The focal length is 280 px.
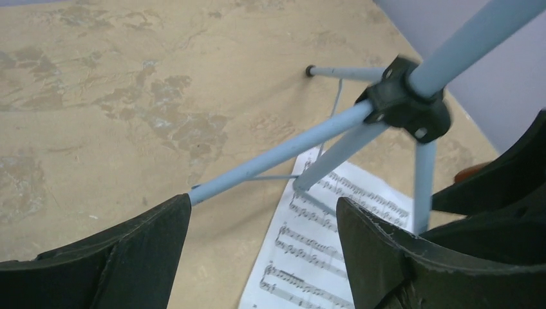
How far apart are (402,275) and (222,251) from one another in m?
0.288

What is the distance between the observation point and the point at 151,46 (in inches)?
16.50

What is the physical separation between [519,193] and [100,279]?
11.34 inches

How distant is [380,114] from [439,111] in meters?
0.038

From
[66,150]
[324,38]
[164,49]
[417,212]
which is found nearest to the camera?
[417,212]

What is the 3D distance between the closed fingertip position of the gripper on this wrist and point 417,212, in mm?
166

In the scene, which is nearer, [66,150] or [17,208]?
[17,208]

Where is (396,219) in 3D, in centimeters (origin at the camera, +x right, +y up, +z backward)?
(18.3, -9.6, -41.9)

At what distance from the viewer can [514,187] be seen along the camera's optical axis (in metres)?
0.225

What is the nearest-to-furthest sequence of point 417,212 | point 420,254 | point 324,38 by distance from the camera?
point 420,254, point 417,212, point 324,38

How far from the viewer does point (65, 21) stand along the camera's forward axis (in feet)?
1.288

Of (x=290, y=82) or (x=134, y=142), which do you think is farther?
(x=290, y=82)

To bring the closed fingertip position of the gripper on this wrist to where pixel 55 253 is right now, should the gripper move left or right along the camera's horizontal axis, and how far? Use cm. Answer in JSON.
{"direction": "left", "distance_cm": 5.3}

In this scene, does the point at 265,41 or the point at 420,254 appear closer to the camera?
the point at 420,254

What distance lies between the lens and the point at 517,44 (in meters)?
0.525

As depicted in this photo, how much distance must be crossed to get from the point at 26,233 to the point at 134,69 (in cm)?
23.7

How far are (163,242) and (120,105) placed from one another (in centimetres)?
31.8

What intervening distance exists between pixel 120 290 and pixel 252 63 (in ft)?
1.415

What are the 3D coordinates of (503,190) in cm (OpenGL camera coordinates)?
(19.0, -2.9, -23.0)

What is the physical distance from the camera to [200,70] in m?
0.428

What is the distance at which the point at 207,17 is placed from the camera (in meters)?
0.479

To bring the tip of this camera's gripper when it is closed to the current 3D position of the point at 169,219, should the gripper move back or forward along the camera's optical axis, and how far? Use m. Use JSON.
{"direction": "back", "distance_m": 0.030}

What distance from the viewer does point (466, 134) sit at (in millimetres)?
563

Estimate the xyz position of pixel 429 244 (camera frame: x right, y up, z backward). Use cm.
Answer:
(4.7, -2.7, -8.5)

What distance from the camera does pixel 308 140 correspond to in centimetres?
19.5

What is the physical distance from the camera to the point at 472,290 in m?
0.048

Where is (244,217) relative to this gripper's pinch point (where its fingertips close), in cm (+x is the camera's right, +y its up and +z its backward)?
(-3.4, -5.5, -20.7)
